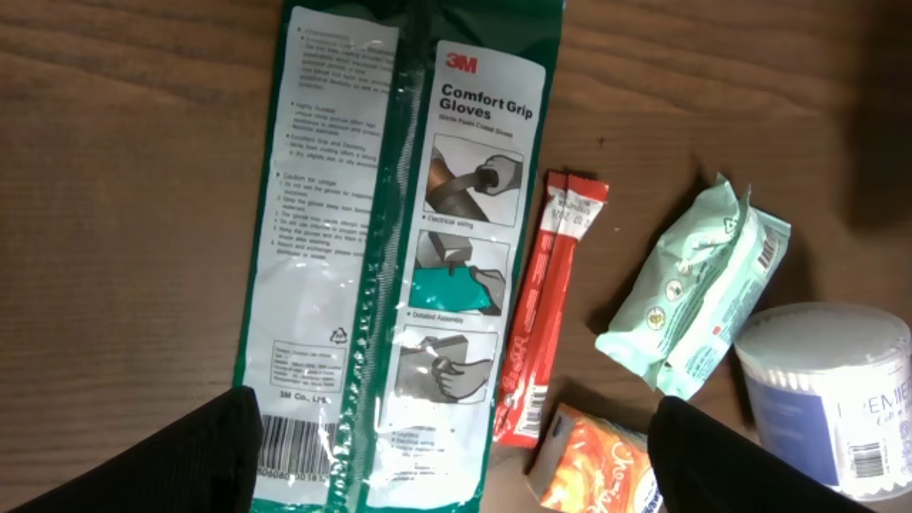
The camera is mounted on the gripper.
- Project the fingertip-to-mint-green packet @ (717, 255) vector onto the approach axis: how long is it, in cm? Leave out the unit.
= 16.2
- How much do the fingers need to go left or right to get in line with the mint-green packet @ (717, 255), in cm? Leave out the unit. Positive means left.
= -14.4
